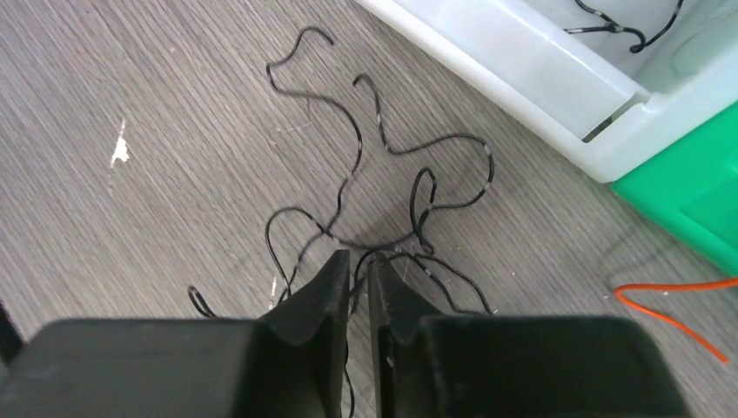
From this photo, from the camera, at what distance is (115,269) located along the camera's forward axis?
17.8 cm

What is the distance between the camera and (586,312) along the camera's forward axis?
0.484 feet

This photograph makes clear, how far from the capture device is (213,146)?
0.170m

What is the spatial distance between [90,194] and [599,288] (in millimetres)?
230

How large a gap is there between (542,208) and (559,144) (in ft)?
0.120

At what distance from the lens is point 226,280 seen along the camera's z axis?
0.170m

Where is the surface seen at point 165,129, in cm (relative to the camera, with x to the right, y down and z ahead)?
(-9.2, -3.9, 17.4)

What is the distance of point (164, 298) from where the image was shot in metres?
0.175

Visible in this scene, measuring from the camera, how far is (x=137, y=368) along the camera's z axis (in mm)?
31

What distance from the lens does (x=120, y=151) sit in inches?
6.98

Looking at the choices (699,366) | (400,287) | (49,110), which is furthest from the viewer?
(49,110)

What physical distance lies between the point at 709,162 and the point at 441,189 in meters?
0.082

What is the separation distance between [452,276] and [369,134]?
0.225 feet

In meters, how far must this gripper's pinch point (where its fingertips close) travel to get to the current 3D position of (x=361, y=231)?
0.015

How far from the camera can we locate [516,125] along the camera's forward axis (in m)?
0.151

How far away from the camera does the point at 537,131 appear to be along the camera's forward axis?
0.401 ft

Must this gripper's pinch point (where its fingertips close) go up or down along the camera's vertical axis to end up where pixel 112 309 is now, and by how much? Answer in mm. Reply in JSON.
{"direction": "down", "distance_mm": 28}

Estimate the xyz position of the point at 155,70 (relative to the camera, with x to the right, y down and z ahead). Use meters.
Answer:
(-0.098, -0.067, 0.174)

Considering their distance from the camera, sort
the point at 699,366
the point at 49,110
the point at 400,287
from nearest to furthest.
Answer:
the point at 400,287
the point at 699,366
the point at 49,110

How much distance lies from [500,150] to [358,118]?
0.060 metres

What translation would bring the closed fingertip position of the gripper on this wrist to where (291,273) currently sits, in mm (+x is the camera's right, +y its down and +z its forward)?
(-29, 8, 16)

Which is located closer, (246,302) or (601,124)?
(601,124)

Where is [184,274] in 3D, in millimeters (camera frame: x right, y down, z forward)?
(-83, 28, 173)

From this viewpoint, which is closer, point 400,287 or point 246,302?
point 400,287

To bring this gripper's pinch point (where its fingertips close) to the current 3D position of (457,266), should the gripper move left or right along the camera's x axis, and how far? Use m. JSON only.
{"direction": "right", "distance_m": 0.041}

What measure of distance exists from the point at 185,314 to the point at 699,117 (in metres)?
0.198

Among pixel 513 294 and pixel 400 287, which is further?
pixel 513 294
